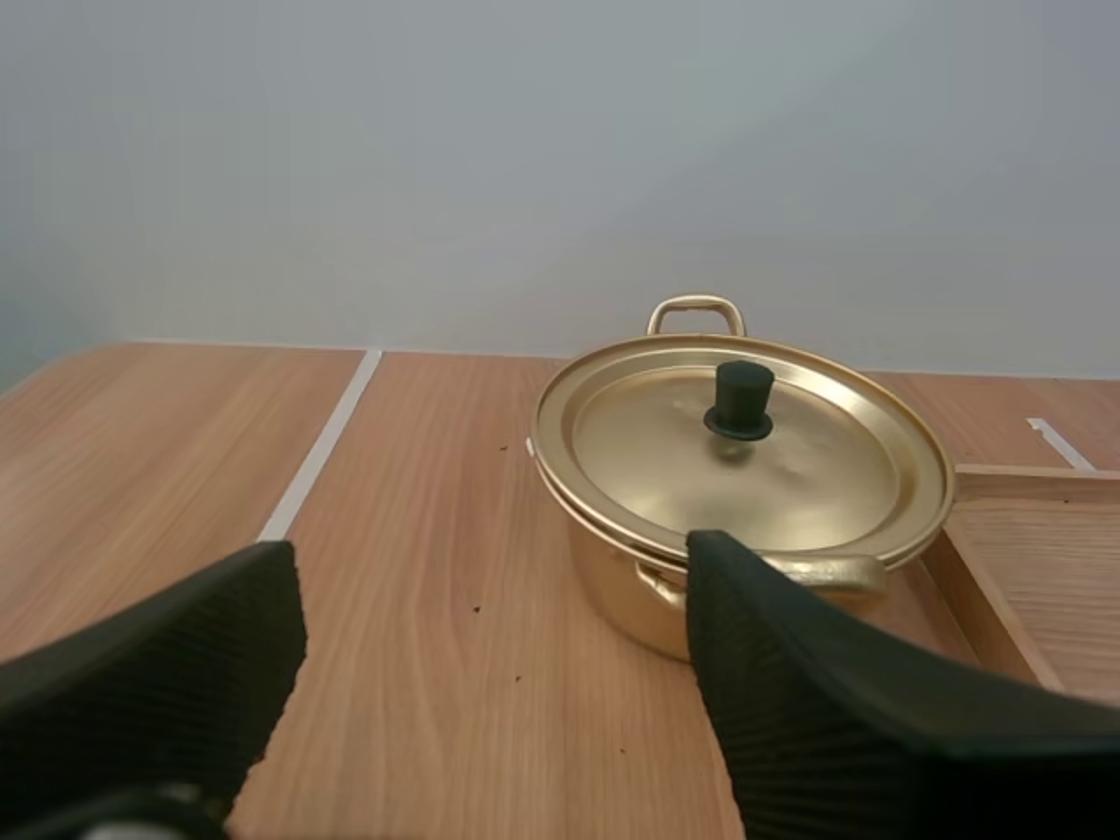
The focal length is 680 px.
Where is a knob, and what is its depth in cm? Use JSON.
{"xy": [744, 384], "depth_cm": 26.8}
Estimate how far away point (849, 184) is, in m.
0.425
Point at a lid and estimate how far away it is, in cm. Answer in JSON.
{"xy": [671, 436], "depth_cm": 28.1}
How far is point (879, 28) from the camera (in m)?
0.376
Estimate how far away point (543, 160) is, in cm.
42.0
